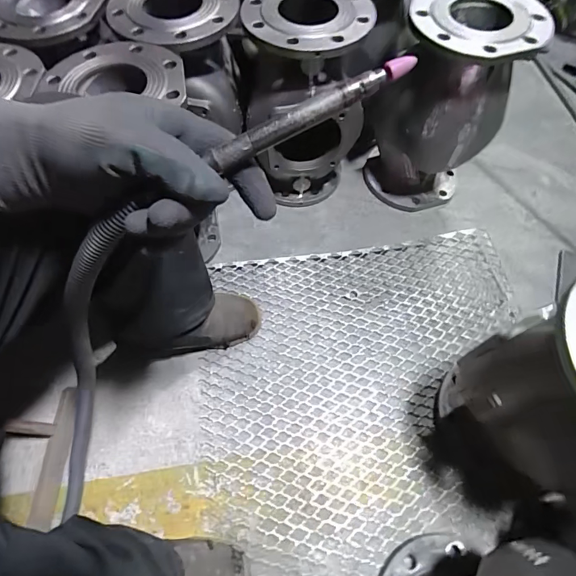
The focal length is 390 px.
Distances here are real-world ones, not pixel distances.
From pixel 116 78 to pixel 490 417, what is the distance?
27.97 inches

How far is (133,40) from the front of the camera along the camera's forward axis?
582mm

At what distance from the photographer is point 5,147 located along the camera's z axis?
232 mm

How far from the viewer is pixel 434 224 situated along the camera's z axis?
87.5cm

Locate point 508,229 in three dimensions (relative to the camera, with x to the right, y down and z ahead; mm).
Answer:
(474, -127, 867)

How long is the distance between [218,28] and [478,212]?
652 mm

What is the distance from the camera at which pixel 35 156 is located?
23.2 cm

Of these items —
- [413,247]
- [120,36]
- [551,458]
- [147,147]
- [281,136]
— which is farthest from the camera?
[413,247]

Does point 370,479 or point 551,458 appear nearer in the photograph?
point 551,458

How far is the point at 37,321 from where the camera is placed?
1.193 ft

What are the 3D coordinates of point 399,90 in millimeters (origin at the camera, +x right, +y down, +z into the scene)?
(205, -369, 729)

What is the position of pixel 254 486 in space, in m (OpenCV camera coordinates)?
(-0.055, 0.318, 0.630)

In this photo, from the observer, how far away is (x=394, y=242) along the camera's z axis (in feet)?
2.80

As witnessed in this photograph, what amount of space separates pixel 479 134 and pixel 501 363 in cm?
46.3

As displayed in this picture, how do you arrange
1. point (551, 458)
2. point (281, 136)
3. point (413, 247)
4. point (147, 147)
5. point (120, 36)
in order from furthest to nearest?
point (413, 247) → point (120, 36) → point (551, 458) → point (281, 136) → point (147, 147)

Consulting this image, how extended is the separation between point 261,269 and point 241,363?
200 mm

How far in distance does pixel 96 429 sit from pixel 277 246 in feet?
1.60

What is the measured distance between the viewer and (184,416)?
679mm

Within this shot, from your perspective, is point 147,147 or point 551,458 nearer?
point 147,147

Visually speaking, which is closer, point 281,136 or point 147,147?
point 147,147

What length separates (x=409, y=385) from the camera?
0.71m

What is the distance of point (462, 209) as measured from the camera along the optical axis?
897mm

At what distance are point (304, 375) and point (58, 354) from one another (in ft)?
1.41
